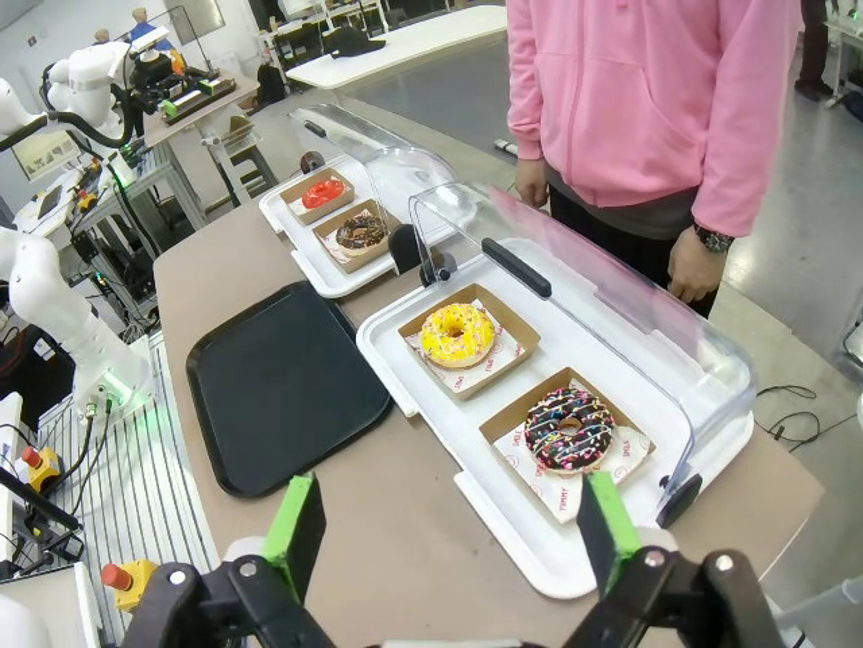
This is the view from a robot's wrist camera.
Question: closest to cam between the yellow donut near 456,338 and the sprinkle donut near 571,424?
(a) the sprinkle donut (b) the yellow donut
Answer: a

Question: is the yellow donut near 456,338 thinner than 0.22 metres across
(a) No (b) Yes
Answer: b

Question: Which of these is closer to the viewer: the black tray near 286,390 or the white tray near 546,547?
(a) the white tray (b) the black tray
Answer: a

